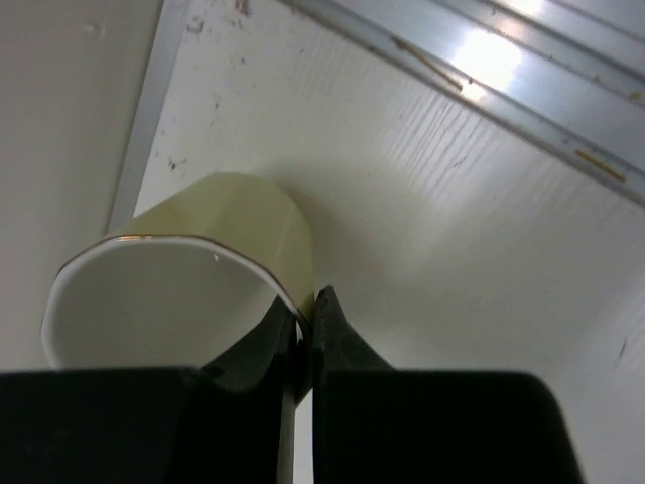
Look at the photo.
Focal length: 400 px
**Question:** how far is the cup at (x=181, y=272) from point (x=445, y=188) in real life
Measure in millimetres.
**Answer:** A string stretched from point (x=445, y=188) to the cup at (x=181, y=272) would measure 125 millimetres.

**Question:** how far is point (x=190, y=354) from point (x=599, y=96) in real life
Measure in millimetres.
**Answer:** A string stretched from point (x=599, y=96) to point (x=190, y=354) would measure 197 millimetres.

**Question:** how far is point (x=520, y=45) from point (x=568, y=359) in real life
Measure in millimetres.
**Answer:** A string stretched from point (x=568, y=359) to point (x=520, y=45) would measure 139 millimetres.

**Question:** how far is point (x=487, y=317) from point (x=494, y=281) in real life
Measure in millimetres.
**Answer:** A string stretched from point (x=494, y=281) to point (x=487, y=317) would measure 18 millimetres.

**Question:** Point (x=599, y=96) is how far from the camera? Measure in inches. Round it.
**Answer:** Point (x=599, y=96) lies at roughly 6 inches from the camera.

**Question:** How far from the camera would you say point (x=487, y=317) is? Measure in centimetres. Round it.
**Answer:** Point (x=487, y=317) appears at a camera distance of 19 centimetres.

